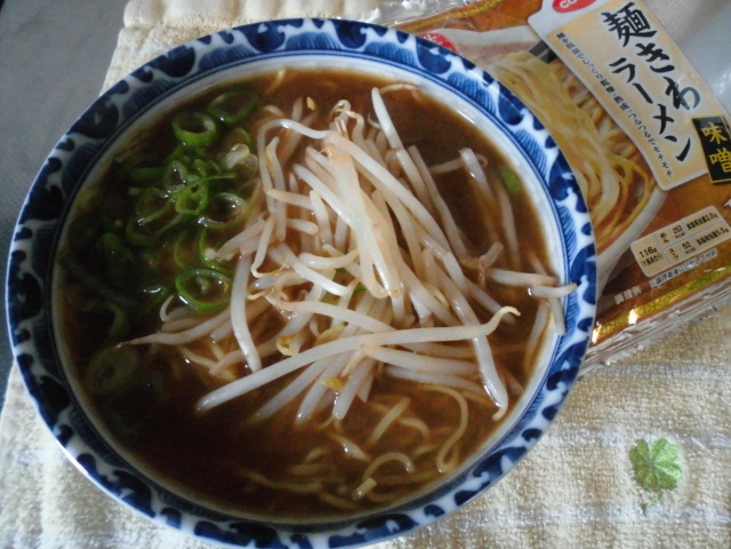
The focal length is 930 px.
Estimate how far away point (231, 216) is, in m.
0.325
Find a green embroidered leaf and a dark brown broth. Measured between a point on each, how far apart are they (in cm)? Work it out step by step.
Green embroidered leaf: pixel (655, 467), depth ≈ 34.5 cm
Dark brown broth: pixel (276, 438), depth ≈ 30.4 cm
Offset across the image ≈ 13.7 cm
Depth offset = 34.5 − 30.4 = 4.1 cm
Total distance = √(offset across the image² + depth offset²) = √(13.7² + 4.1²) = 14.3 cm
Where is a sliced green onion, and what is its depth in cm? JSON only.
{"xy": [203, 288], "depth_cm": 31.7}
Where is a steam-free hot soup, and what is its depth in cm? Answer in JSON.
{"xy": [303, 294], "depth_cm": 31.5}
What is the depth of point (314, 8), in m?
0.430
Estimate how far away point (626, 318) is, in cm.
34.2
